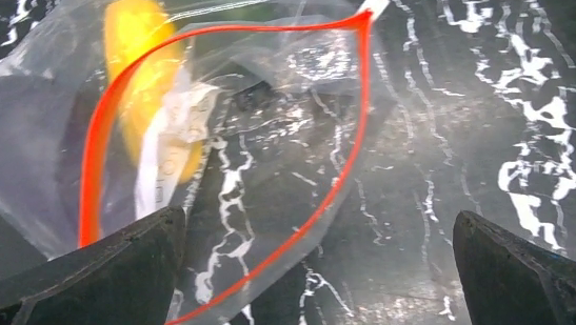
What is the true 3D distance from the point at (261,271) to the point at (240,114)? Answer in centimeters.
10.6cm
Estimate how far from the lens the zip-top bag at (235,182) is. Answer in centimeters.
30.7cm
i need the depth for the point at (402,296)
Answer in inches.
11.5in
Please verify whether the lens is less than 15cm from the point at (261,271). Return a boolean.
false
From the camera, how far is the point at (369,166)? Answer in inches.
11.9in
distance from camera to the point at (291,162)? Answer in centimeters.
30.5cm
